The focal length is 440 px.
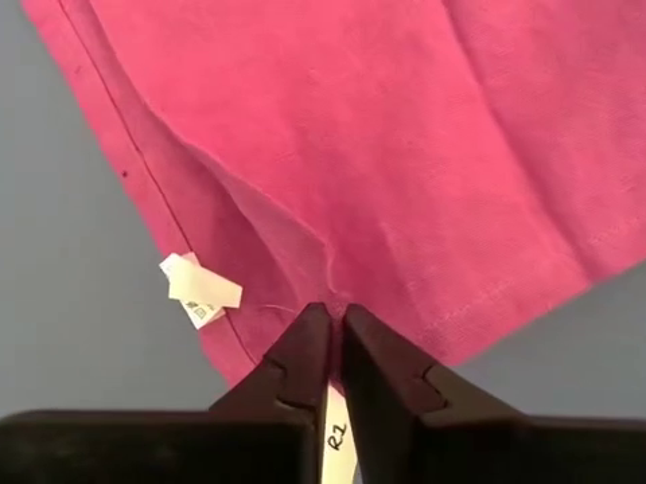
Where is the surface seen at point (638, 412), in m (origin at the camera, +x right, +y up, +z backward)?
(0.110, -0.060, -0.159)

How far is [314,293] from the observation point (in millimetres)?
149

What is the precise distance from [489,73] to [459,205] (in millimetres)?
44

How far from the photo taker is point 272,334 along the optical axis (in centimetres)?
15.3

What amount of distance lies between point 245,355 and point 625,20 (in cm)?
16.6

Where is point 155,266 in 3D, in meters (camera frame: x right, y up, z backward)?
(-0.064, -0.009, -0.163)

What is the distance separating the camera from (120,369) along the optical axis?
166mm

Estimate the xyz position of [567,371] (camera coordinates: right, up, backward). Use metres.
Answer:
(0.086, -0.046, -0.159)

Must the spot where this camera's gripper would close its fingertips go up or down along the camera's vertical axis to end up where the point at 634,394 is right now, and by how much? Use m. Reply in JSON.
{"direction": "down", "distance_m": 0.035}

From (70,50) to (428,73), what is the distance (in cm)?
12.8

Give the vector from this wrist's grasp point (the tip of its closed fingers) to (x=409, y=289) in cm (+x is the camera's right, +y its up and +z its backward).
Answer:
(2.5, 0.3, -4.0)

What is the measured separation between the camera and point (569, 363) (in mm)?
159

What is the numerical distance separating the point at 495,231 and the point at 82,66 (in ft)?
0.516

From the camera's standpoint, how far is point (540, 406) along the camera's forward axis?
16.1cm

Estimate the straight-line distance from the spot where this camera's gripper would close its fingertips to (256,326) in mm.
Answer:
53

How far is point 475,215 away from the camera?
14.9 centimetres

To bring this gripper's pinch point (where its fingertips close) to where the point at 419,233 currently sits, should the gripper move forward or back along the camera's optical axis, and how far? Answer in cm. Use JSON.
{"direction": "forward", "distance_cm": 3.9}

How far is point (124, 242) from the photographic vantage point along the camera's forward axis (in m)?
0.163

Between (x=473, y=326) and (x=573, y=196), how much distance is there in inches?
2.12

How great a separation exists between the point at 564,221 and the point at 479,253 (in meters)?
0.030

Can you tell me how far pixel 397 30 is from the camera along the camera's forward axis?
0.481ft

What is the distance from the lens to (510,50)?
0.478ft
